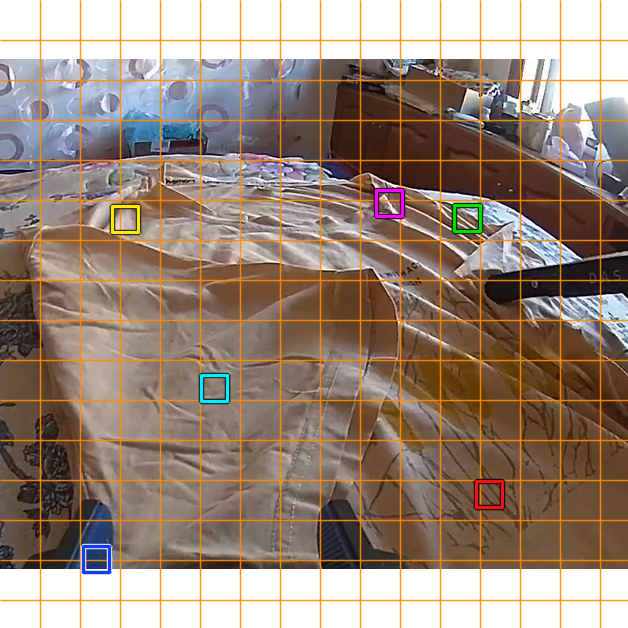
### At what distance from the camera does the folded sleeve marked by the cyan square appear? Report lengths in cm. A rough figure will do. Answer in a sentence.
Measured from the camera, the folded sleeve marked by the cyan square is 19 cm away.

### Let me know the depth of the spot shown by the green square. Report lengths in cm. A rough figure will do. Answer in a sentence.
The distance between the camera and the spot shown by the green square comes out to 45 cm.

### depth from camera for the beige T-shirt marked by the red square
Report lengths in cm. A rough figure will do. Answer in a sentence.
Along the camera's viewing axis, the beige T-shirt marked by the red square is 18 cm out.

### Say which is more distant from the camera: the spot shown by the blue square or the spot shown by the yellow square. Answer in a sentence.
Between the spot shown by the blue square and the spot shown by the yellow square, the object deeper in the scene is the spot shown by the yellow square.

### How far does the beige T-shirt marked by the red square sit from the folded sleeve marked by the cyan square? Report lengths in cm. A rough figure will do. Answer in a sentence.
Between the folded sleeve marked by the cyan square and the beige T-shirt marked by the red square, the distance is 13 cm.

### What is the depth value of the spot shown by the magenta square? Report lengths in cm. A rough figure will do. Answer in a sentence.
From the viewpoint of this photo, the spot shown by the magenta square is 41 cm away.

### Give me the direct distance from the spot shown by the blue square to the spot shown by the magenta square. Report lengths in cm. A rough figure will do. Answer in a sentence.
The segment joining the spot shown by the blue square and the spot shown by the magenta square has a length of 38 cm.

